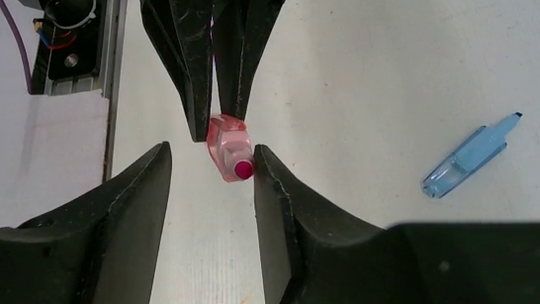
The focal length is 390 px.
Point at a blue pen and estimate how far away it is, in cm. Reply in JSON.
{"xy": [470, 155], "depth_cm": 34.7}
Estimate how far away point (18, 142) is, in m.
0.482
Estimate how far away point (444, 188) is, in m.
0.344
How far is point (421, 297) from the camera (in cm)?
3.1
